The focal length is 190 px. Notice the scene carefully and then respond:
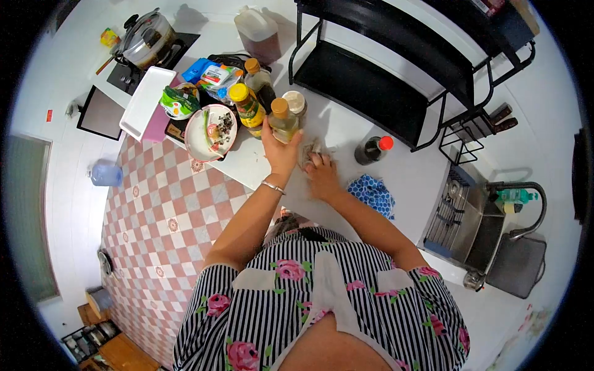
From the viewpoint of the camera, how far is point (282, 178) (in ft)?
1.401

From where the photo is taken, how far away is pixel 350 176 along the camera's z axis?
608 millimetres

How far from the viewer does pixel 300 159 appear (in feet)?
1.870

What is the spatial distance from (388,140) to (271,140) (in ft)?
0.911

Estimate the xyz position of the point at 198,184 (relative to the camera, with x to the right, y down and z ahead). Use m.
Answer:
(-0.831, 0.079, 1.434)

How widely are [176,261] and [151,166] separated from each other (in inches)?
37.53

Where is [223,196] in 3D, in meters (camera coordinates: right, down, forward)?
(-0.600, 0.169, 1.455)

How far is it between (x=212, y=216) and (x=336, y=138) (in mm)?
1257

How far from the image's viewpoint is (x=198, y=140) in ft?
1.711

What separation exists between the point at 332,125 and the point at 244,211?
39.6 centimetres

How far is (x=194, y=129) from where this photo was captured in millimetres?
523

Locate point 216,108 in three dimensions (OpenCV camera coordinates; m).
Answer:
(-0.249, -0.207, 0.523)

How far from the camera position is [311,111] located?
0.608 meters

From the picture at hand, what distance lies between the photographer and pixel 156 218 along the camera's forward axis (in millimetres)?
1461

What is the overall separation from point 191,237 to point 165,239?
12.29 inches

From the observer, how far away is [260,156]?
0.606m

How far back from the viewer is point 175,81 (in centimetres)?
52.0

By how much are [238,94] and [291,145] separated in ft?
0.547
